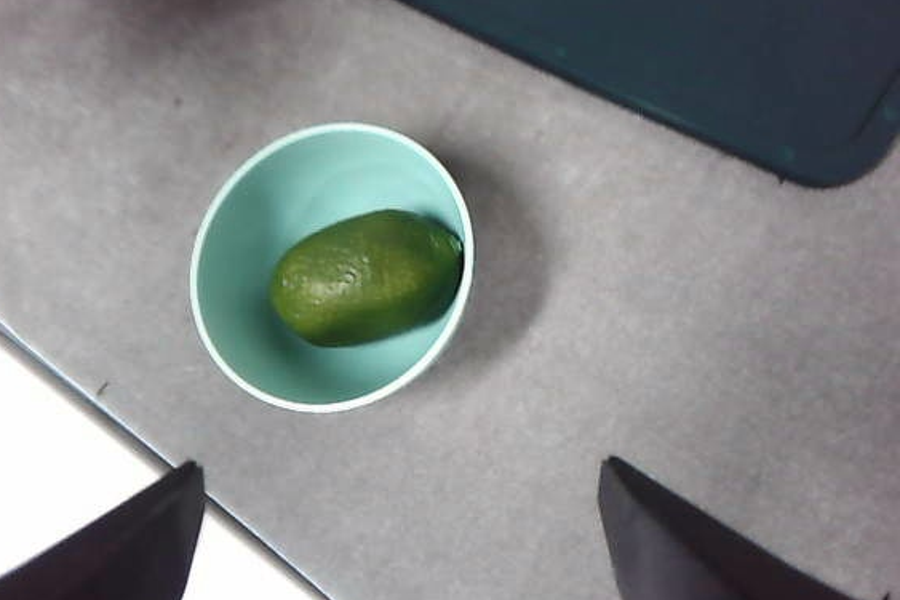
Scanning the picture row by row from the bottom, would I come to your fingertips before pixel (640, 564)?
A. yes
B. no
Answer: B
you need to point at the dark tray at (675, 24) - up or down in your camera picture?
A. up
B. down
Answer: A
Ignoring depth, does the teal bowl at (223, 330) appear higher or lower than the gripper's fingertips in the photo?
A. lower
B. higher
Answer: B
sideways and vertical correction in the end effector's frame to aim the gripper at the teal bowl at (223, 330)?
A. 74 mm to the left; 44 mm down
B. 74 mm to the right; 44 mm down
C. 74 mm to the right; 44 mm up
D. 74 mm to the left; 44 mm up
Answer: A
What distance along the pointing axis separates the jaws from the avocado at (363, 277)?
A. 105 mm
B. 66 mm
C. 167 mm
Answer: C
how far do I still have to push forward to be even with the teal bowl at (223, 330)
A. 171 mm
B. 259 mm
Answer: A
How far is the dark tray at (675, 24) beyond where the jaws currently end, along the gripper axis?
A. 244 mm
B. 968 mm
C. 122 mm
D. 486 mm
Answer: A
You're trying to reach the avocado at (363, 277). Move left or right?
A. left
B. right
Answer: A
